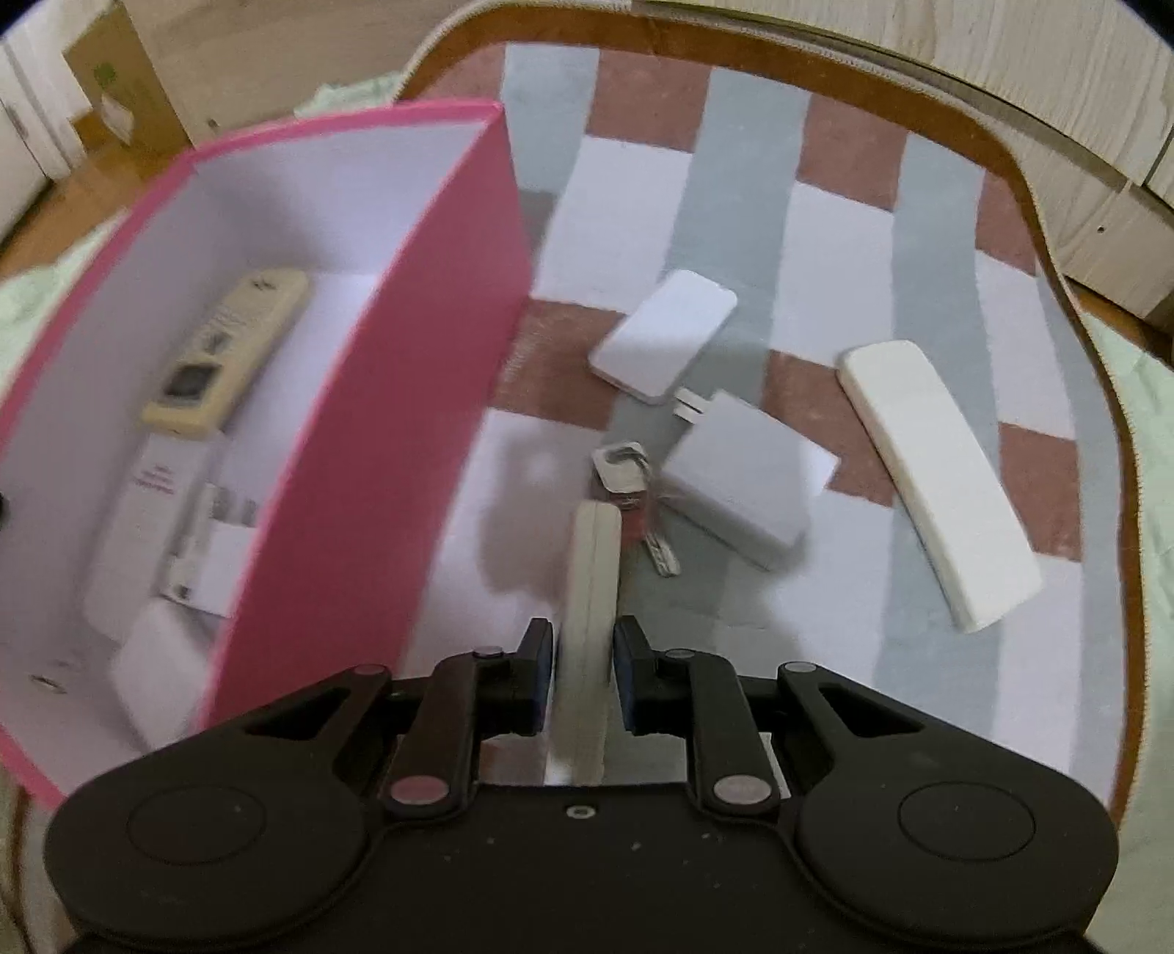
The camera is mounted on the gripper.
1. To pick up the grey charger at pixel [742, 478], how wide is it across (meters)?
About 0.055 meters, judging by the image.
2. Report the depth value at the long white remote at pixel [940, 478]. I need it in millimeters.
I'd estimate 194 millimeters.
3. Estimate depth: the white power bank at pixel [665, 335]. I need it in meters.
Around 0.242 meters.
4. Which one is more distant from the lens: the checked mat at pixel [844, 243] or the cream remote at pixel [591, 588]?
The checked mat lies farther out.
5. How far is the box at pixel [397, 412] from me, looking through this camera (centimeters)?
Around 15.3 centimeters.
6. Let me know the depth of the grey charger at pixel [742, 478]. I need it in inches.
7.4 inches or so.
